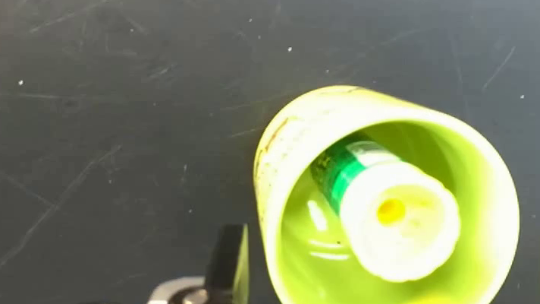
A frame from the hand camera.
Estimate depth: the surface at 47,18. Roughly is fine.
25 cm
What's the z-distance of the surface at 530,232 from the camera? Roughly is fine.
29 cm
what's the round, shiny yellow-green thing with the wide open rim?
it's a cup or mug.
Camera-wise, the surface at 101,33 or the mug at pixel 481,255, which is closer?
The mug at pixel 481,255
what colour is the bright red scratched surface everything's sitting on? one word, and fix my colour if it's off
black
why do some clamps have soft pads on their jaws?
the pads spread the pressure and help keep the workpiece from getting dented or scratched.
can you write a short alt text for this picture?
a green and white tube-like object sits inside a yellow-green cup on a scratched dark surface.
